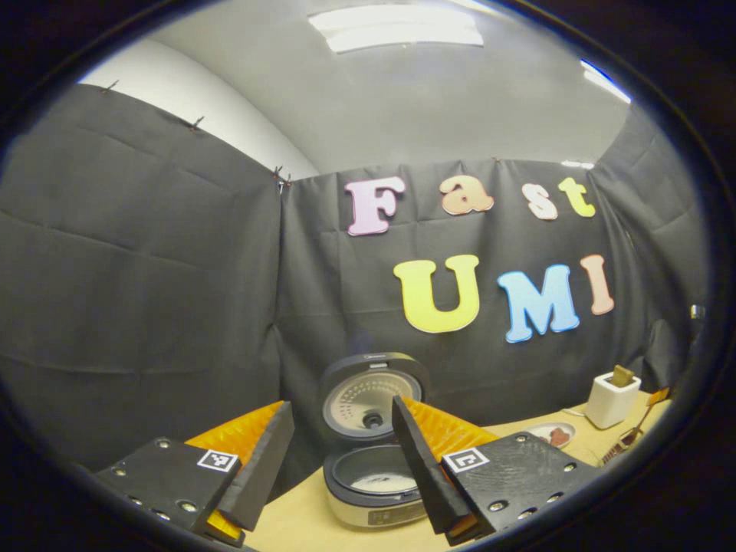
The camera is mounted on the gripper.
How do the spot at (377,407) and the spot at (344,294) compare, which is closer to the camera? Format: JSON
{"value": "spot at (377,407)"}
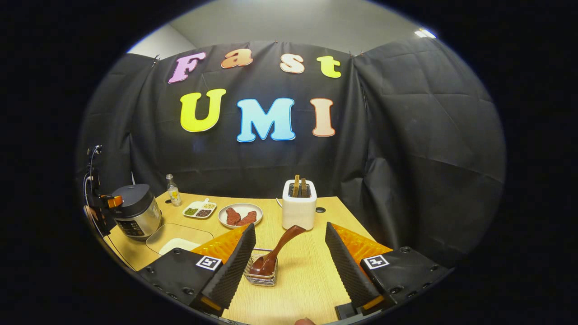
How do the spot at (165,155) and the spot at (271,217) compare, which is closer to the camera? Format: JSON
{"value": "spot at (271,217)"}
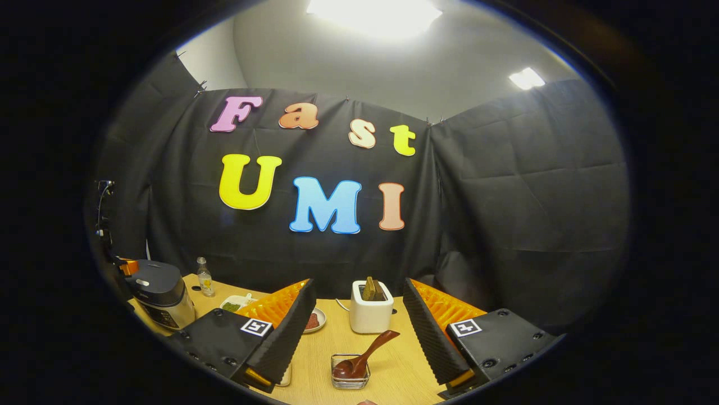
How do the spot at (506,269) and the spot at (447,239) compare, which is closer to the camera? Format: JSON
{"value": "spot at (506,269)"}
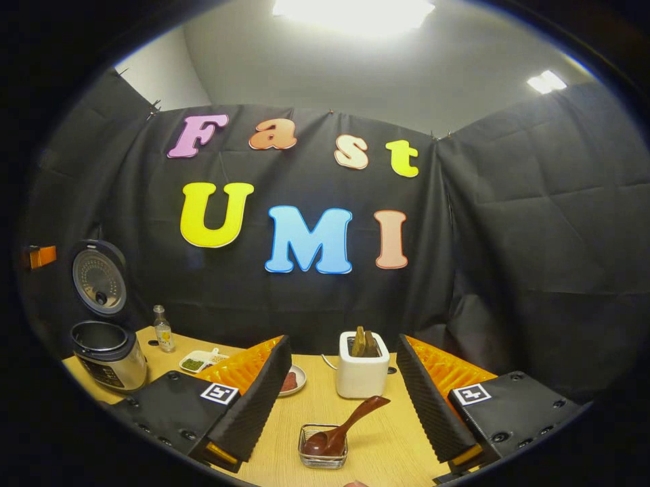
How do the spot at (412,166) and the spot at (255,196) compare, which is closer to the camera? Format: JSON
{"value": "spot at (255,196)"}
